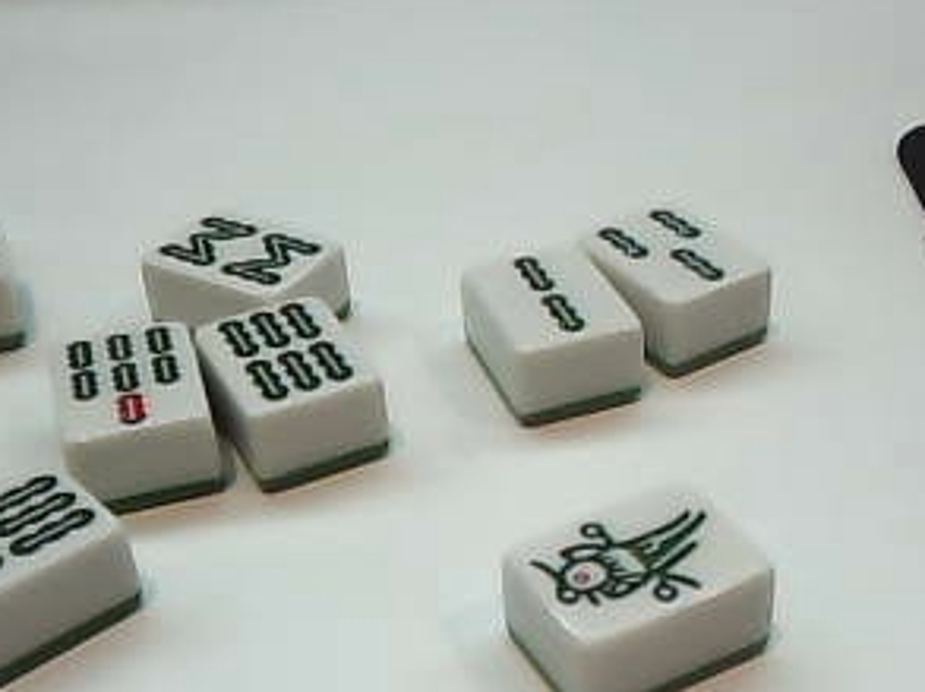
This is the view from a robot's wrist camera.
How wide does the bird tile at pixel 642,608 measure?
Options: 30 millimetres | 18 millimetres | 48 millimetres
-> 48 millimetres
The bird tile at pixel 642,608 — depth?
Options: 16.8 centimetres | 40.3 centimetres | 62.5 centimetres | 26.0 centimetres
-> 26.0 centimetres
